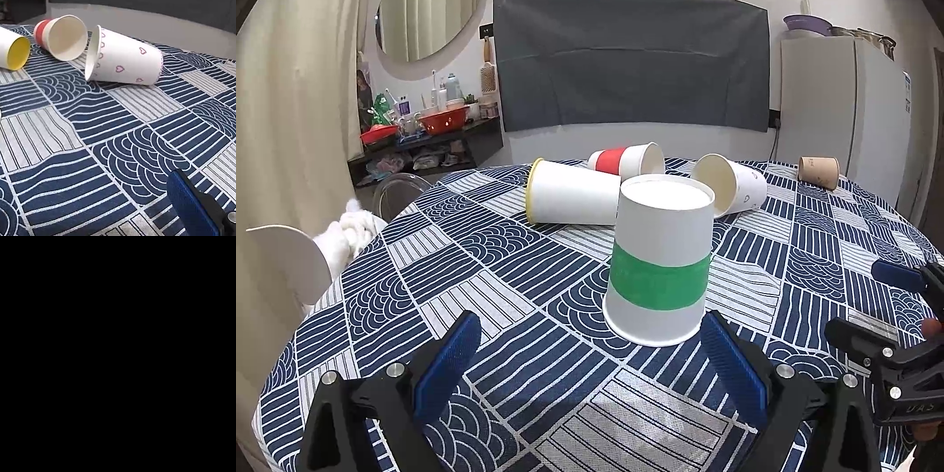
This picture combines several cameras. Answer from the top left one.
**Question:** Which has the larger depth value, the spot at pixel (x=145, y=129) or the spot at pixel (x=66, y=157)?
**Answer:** spot at pixel (x=145, y=129)

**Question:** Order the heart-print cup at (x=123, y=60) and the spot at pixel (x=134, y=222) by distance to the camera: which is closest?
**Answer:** spot at pixel (x=134, y=222)

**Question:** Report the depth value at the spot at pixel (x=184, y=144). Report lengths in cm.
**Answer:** 21

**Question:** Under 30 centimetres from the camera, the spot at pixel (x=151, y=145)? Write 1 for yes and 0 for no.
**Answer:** 1

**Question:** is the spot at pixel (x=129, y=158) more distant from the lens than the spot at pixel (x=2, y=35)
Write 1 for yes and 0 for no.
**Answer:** 0

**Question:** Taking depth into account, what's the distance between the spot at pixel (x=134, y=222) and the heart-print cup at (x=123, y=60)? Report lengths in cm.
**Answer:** 18

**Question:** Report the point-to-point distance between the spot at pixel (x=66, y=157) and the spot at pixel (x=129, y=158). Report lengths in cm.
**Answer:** 5

